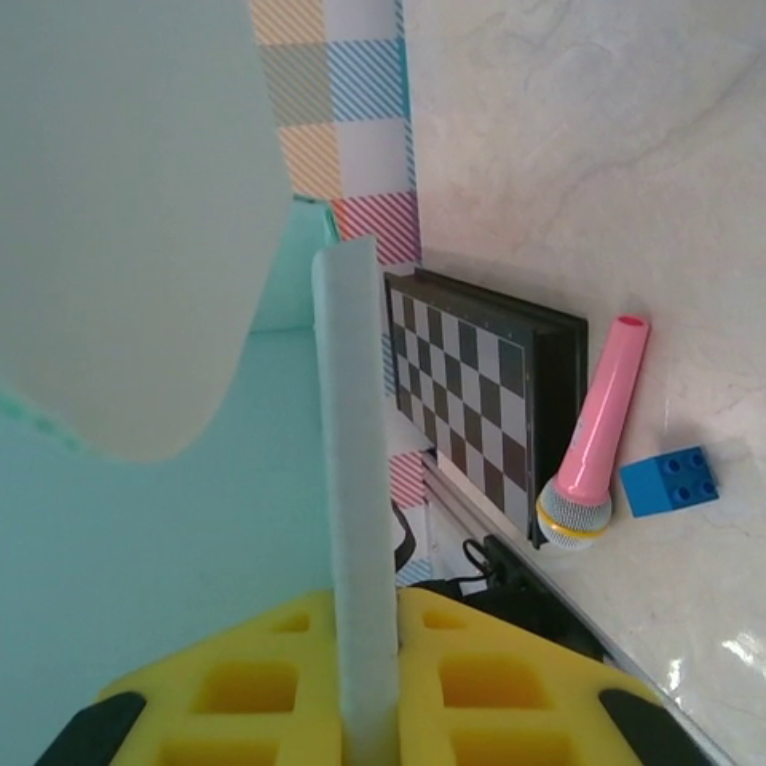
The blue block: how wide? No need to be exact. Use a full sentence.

The real-world width of the blue block is close to 3 centimeters.

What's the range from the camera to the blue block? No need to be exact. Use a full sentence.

In this image, the depth of the blue block is roughly 35 centimeters.

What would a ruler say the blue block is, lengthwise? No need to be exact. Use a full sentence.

The physical length of the blue block comes to roughly 5 centimeters.

